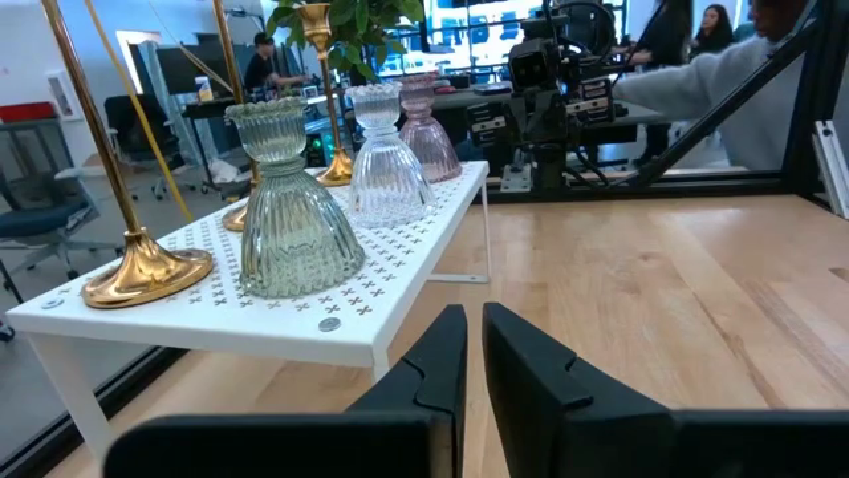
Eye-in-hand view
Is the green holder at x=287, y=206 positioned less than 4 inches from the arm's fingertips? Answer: Nope
